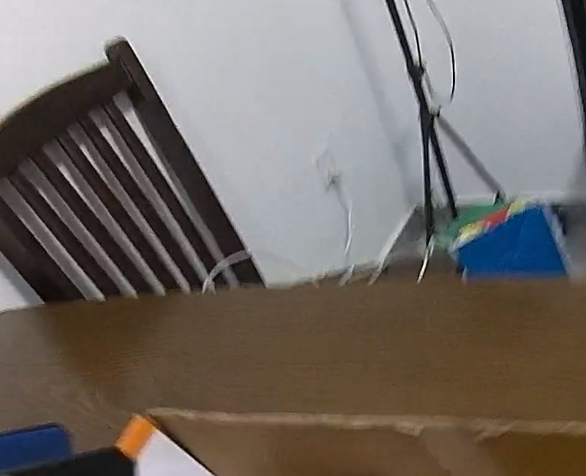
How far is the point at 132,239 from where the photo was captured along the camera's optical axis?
0.86m

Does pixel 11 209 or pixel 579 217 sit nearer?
pixel 11 209

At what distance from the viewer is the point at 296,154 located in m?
1.34

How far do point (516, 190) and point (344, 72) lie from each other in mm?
606

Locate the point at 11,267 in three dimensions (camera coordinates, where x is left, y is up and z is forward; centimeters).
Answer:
(40.1, -1.9, 74.6)

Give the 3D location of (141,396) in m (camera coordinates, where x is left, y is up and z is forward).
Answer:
(0.108, -0.106, 0.380)

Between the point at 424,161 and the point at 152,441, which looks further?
the point at 424,161

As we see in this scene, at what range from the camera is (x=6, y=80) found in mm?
754

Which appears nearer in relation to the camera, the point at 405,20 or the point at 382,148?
the point at 405,20

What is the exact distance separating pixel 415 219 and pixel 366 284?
56.16 inches

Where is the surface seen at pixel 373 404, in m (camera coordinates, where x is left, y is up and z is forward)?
(-0.041, -0.086, 0.283)

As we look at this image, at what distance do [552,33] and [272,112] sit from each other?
0.76 metres

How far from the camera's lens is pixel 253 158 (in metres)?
1.22

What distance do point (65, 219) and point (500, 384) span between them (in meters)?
0.67

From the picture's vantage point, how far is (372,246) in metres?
1.59

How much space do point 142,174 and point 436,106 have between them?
91.3cm

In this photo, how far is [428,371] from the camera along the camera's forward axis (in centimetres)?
28.8

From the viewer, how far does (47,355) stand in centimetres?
51.5

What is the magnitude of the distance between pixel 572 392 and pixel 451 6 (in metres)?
1.36

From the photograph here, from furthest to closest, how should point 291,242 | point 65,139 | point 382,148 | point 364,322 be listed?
point 382,148 → point 291,242 → point 65,139 → point 364,322

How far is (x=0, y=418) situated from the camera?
45.8 cm

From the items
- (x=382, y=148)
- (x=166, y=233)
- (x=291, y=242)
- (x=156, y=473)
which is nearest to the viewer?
(x=156, y=473)

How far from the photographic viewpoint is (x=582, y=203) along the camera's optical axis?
1.54 m
